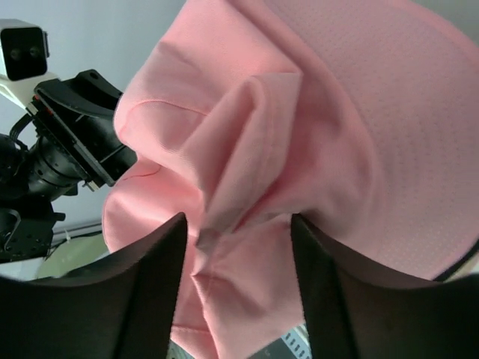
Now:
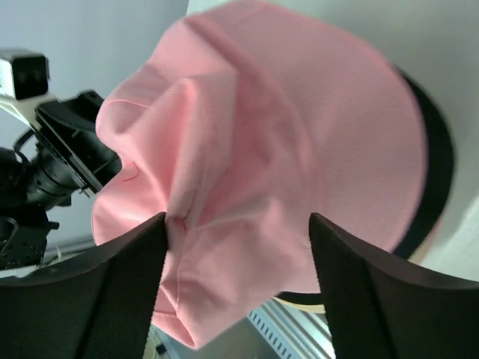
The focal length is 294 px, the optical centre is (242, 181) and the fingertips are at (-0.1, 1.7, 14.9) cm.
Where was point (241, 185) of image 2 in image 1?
[287, 191]
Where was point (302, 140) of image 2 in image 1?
[364, 139]
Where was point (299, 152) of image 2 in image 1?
[358, 151]
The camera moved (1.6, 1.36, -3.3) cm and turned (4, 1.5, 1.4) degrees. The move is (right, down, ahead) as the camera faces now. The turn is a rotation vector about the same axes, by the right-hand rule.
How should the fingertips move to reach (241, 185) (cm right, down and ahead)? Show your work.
Match in image 1: (287, 191)
Lens distortion: small
With the camera's turn undone = (287, 191) rotated by (-4, -1.5, -1.4) degrees = (280, 211)
Parallax in x = 280 - 241 = 39 px
Pixels from centre = 280 - 242 = 38 px
Depth = (focal length · move right - pixels from centre · move ahead) / parallax = (294 · 1.6 - 38 · (-3.3)) / 39 = (470.4 - (-125.4)) / 39 = 595.8 / 39 = 15.3 cm
Right of the camera = (x - centre x) · depth / focal length = (241 - 242) · 15.3 / 294 = -0.1 cm
Down from the camera = (y - centre y) · depth / focal length = (185 - 181) · 15.3 / 294 = 0.2 cm
From the fingertips = (right, down, depth) - fingertips = (-0.1, 0.2, 15.3) - (-0.1, 1.7, 14.9) = (0.0, -1.5, 0.4) cm
Would closing now pinch that exact spot? maybe
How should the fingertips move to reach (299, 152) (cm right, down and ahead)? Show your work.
Match in image 1: (358, 151)
Lens distortion: small
With the camera's turn undone = (358, 151) rotated by (-4, -1.5, -1.4) degrees = (348, 169)
Parallax in x = 348 - 299 = 49 px
Pixels from centre = 348 - 242 = 106 px
Depth = (focal length · move right - pixels from centre · move ahead) / parallax = (294 · 1.6 - 106 · (-3.3)) / 49 = (470.4 - (-349.8)) / 49 = 820.2 / 49 = 16.7 cm
Right of the camera = (x - centre x) · depth / focal length = (299 - 242) · 16.7 / 294 = 3.2 cm
Down from the camera = (y - centre y) · depth / focal length = (152 - 181) · 16.7 / 294 = -1.6 cm
From the fingertips = (right, down, depth) - fingertips = (3.2, -1.6, 16.7) - (-0.1, 1.7, 14.9) = (3.3, -3.3, 1.8) cm
Would closing now pinch that exact spot? no
